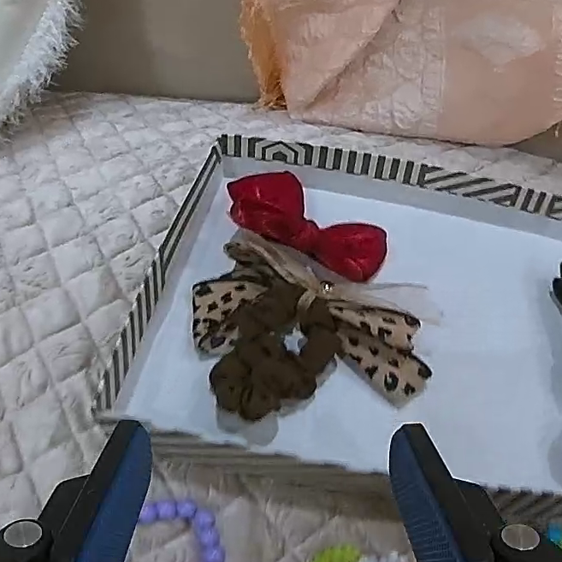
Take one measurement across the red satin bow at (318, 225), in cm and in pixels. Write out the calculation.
Actual size ≈ 11.0 cm
Edge pixels: (231, 182), (385, 258)
Apparent size = sqrt((385 - 231)^2 + (258 - 182)^2) = 172 px
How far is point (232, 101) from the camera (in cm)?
50.0
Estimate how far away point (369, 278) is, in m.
0.31
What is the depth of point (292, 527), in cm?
22.4
